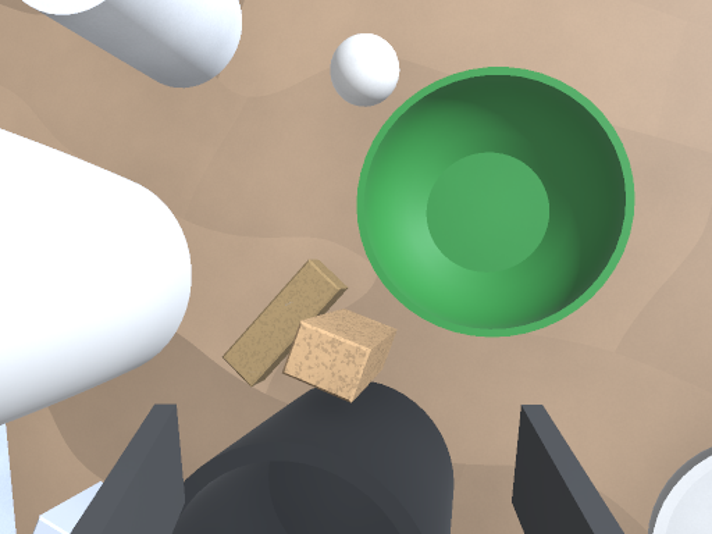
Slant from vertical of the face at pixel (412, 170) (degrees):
45
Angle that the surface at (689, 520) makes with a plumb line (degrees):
90
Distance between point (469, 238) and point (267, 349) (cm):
8.5
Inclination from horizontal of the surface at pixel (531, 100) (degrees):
71
